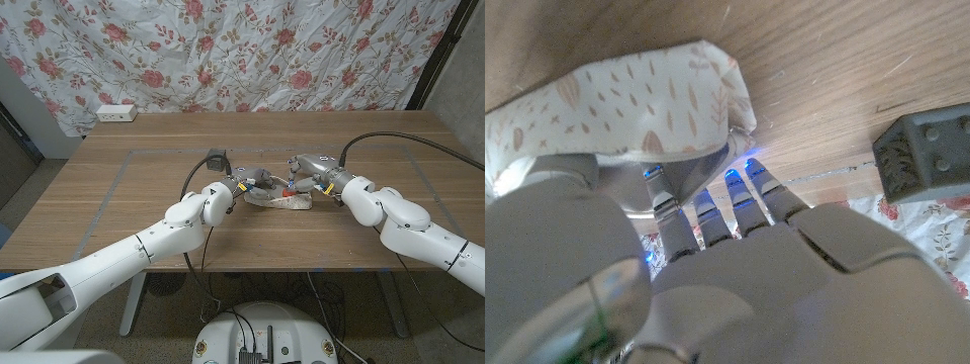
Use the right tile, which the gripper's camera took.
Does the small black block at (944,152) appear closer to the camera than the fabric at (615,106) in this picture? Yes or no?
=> no
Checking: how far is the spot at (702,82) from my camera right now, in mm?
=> 89 millimeters
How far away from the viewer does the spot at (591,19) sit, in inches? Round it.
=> 3 inches
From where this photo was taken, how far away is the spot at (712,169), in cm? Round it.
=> 12 centimeters
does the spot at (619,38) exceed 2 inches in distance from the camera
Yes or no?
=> yes
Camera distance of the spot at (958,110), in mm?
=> 167 millimeters
